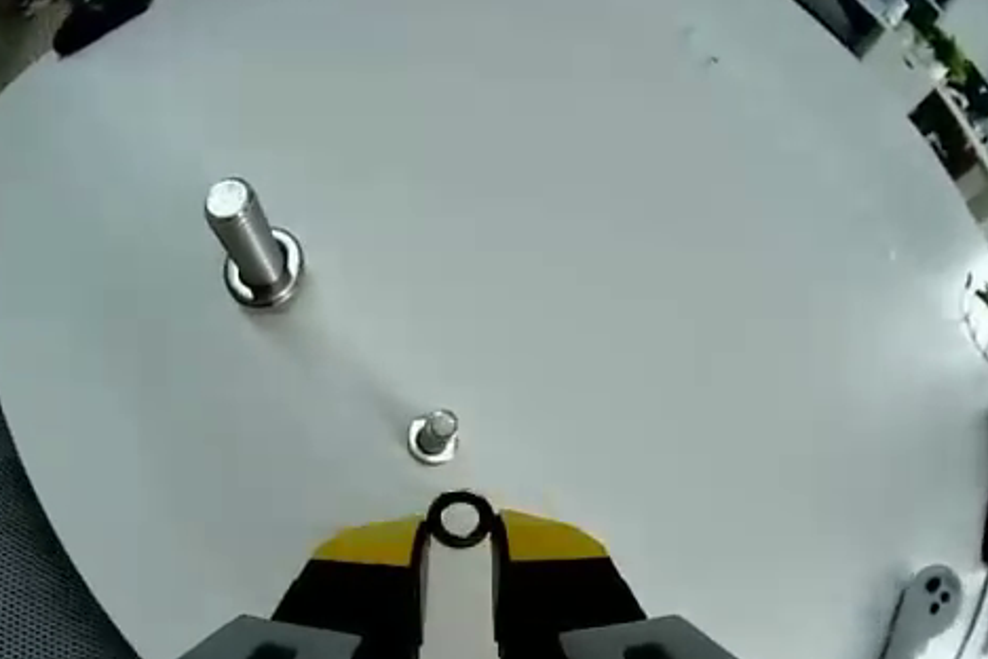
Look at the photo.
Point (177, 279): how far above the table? 0.0 in
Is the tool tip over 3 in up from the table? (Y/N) N
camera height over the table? 7.4 in
